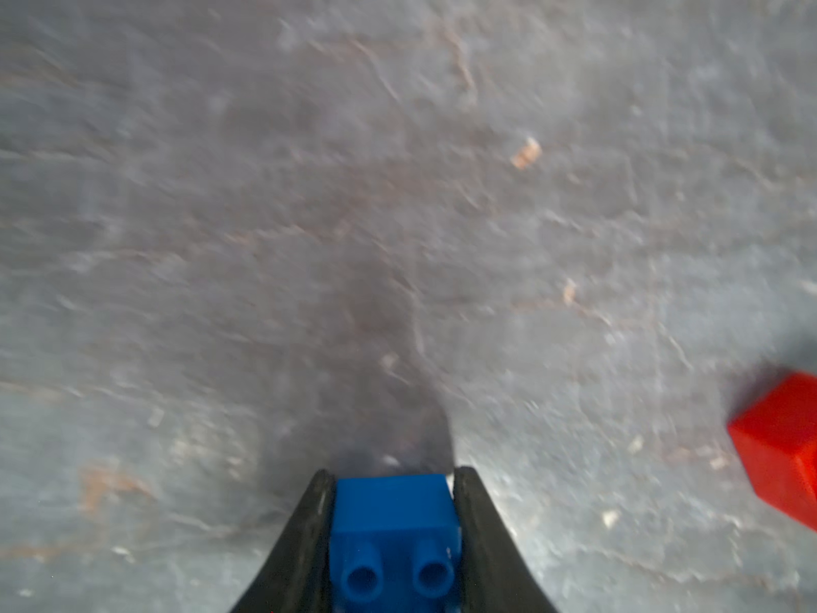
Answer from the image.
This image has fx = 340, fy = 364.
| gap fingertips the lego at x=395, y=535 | 0.02 meters |
